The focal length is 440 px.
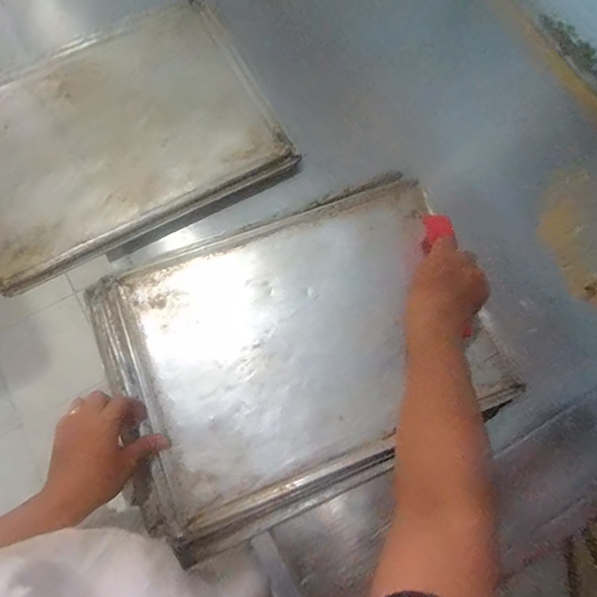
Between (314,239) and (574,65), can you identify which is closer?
(314,239)

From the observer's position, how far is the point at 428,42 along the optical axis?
907 mm

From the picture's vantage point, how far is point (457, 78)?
2.935 ft

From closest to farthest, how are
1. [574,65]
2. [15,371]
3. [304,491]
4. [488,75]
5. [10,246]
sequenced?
[304,491] < [10,246] < [574,65] < [488,75] < [15,371]

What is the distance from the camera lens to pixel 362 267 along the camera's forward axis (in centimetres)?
60.4

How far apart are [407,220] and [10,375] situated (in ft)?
4.79

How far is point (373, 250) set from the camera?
2.005ft

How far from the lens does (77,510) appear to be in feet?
1.45

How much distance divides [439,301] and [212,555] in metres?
0.40

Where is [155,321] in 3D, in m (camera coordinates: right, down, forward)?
(-0.188, 0.030, 0.579)

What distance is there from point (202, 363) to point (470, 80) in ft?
2.51

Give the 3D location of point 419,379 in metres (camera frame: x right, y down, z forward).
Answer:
(0.121, 0.081, 0.439)

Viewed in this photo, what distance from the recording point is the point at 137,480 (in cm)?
53.2

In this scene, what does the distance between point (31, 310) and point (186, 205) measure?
1.14 m

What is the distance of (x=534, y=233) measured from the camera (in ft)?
2.80

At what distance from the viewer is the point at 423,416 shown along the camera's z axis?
1.356 feet

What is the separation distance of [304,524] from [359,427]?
0.461 ft

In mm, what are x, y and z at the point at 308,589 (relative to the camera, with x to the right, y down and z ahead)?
(11, 348, 524)

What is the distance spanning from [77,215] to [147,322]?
19.0cm

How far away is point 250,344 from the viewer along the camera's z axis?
1.889ft

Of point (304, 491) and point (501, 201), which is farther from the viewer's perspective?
point (501, 201)

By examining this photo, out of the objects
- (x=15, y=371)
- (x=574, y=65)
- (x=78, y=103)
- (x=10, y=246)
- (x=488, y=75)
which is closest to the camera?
(x=10, y=246)

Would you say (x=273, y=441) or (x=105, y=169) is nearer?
(x=273, y=441)
